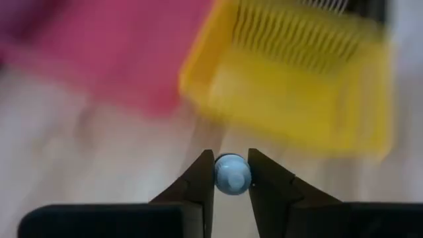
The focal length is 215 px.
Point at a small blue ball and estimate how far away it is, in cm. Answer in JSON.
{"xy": [232, 165], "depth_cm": 8.8}
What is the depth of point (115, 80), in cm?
21.9
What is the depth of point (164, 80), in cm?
22.4
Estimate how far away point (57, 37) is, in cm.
23.4
